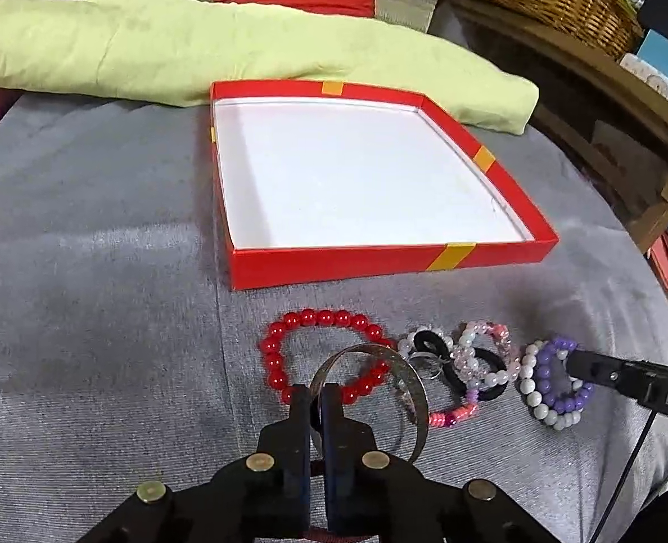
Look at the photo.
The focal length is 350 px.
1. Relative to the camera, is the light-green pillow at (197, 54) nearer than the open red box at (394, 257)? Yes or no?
no
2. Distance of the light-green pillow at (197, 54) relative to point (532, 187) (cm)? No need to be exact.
~43 centimetres
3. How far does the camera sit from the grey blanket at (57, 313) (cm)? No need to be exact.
~15 centimetres
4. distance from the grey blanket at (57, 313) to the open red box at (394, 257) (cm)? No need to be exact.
~20 centimetres
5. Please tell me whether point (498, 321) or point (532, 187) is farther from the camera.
point (532, 187)
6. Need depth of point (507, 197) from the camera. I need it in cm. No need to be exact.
~31 centimetres
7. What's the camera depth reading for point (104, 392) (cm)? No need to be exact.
~13 centimetres
